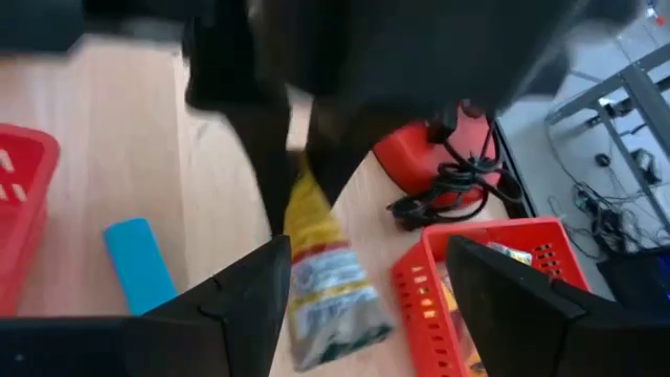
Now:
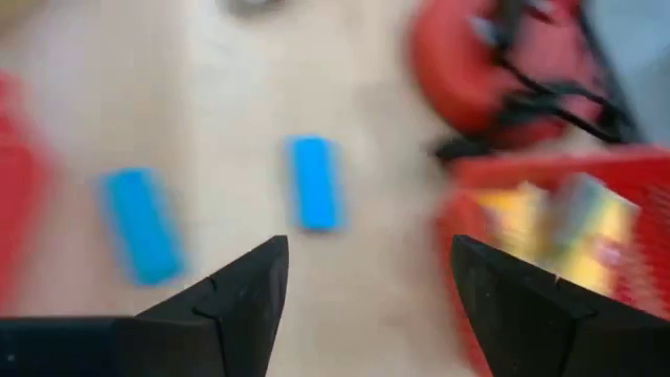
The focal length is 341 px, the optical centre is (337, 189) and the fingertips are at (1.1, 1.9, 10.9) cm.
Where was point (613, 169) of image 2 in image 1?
[518, 231]
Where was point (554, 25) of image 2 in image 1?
[479, 120]
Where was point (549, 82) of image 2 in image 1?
[473, 160]
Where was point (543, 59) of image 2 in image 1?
[470, 142]
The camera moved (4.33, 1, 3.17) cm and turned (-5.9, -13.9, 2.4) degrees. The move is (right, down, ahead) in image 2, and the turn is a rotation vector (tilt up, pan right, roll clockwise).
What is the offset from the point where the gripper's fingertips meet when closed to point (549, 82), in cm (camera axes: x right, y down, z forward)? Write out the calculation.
Match in image 1: (473, 160)
Lens distortion: small
With the camera's turn undone = (473, 160) rotated by (5.9, 13.9, -2.4) degrees = (583, 109)
Shift in x = 583 - 549 = 34 px
Pixels from centre = 583 - 337 = 246 px
Depth = (focal length * move right - pixels from centre * move ahead) / shift = (341 * 4.33 - 246 * 3.17) / 34 = (1476.53 - 779.82) / 34 = 696.71 / 34 = 20.5 cm
Right of the camera ~ 12.8 cm
Down from the camera ~ -6.6 cm
From the fingertips = (right, down, depth) - fingertips = (12.8, -6.6, 20.5) - (1.1, 1.9, 10.9) = (11.7, -8.5, 9.6) cm
Between the fingers? no
